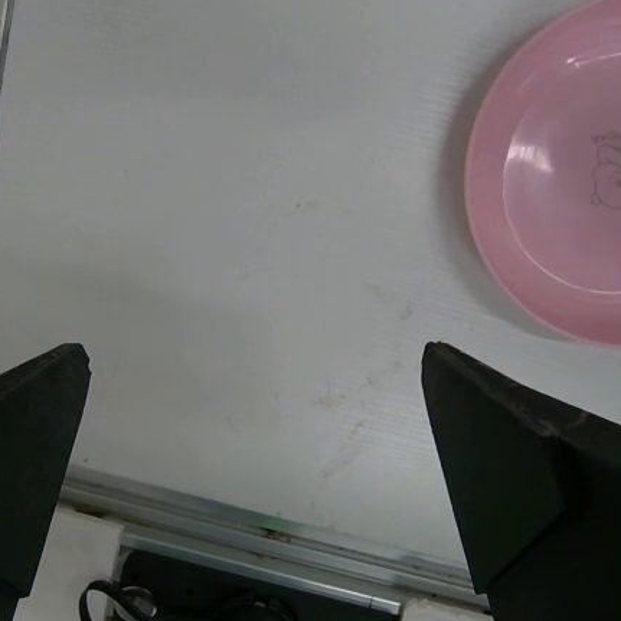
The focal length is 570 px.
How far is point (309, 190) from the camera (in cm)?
34.8
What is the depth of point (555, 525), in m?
0.08
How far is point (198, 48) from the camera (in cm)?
33.8
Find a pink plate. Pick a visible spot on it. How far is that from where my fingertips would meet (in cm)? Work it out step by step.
Where the fingertips would meet: at (249, 355), depth ~ 14.9 cm
Pink plate: at (600, 152), depth ~ 32.0 cm
Ahead = object depth - fingertip depth = 32.0 - 14.9 = 17.1 cm
Right of the fingertips ~ 19.4 cm
Down from the fingertips ~ -9.7 cm
Distance = sqrt(ahead**2 + right**2 + down**2) = sqrt(17.1**2 + 19.4**2 + (-9.7)**2) = 27.6 cm
